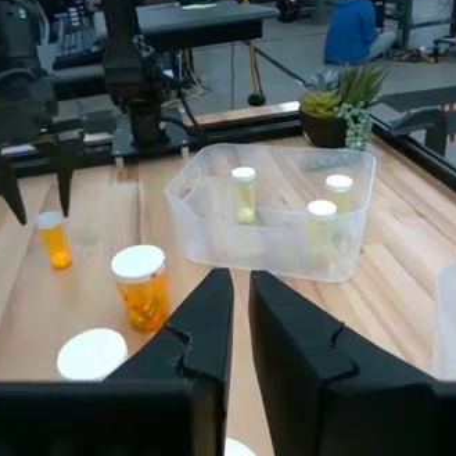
> Starting a slow downward pan at the top of the picture, which would a viewer see before the other: the bottle seen at [243, 173] or the white cap seen at [139, 261]?
the bottle
> Taking error as where the robot ended minus where it should be, in image x increasing rightward: if it should be at the white cap seen at [139, 261] but ended at the bottle seen at [243, 173], is the error positive or negative?
positive
> A pointer held at the bottle seen at [243, 173] should indicate the white cap seen at [139, 261]. Which way in the image does it aim horizontally, left or right?
left
